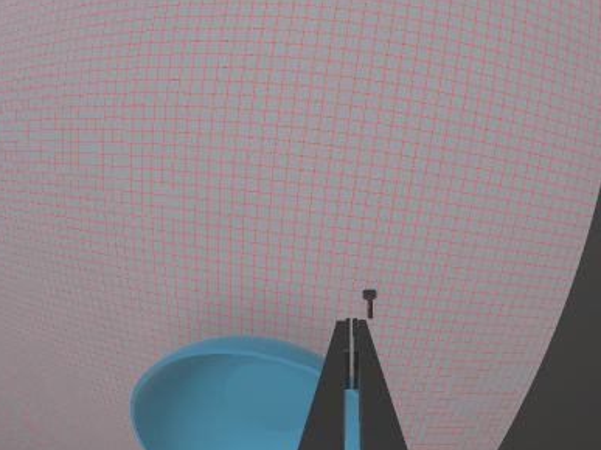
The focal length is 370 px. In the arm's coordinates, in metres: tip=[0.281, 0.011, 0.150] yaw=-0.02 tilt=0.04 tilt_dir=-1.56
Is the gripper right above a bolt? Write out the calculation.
Bolt: pixel (370, 298)
Spot straight below the gripper: (350, 229)
Gap right in the image ≈ 0.013 m
Gap up in the image ≈ -0.044 m
Image right, in the arm's axes = (cos(yaw), sin(yaw)) = (cos(-0.02), sin(-0.02)) = (1.000, -0.020)
Image up, in the arm's axes = (-sin(yaw), cos(yaw)) = (0.020, 1.000)
Move = gap right * image right + gap up * image up = 0.013 * (1.000, -0.020) + (-0.044) * (0.020, 1.000) = (0.012, -0.044) m
Target = tip + move = (0.281, 0.011) + (0.012, -0.044) = (0.293, -0.033) m
Length of the move = sqrt(0.012^2 + (-0.044)^2) = 0.046 m
Lined up (within 0.02 m)? 0.046 >= 0.02, so no
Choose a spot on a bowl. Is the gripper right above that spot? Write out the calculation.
Bowl: pixel (236, 419)
Spot straight below the gripper: (350, 229)
Gap right in the image ≈ -0.099 m
Gap up in the image ≈ -0.166 m
Image right, in the arm's axes = (cos(yaw), sin(yaw)) = (cos(-0.02), sin(-0.02)) = (1.000, -0.020)
Image up, in the arm's axes = (-sin(yaw), cos(yaw)) = (0.020, 1.000)
Move = gap right * image right + gap up * image up = -0.099 * (1.000, -0.020) + (-0.166) * (0.020, 1.000) = (-0.102, -0.164) m
Target = tip + move = (0.281, 0.011) + (-0.102, -0.164) = (0.179, -0.153) m
Length of the move = sqrt((-0.102)^2 + (-0.164)^2) = 0.193 m
Lined up (within 0.02 m)? 0.193 >= 0.02, so no
